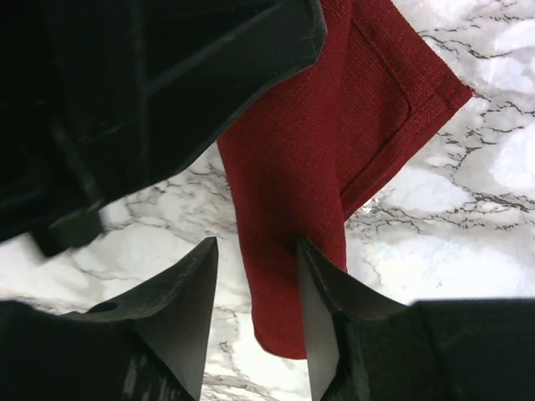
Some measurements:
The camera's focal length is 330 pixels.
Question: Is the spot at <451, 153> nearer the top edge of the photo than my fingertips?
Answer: yes

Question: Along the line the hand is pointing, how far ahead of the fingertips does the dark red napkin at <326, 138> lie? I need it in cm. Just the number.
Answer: 3.4

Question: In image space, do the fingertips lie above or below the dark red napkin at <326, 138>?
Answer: below

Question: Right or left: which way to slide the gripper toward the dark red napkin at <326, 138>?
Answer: right

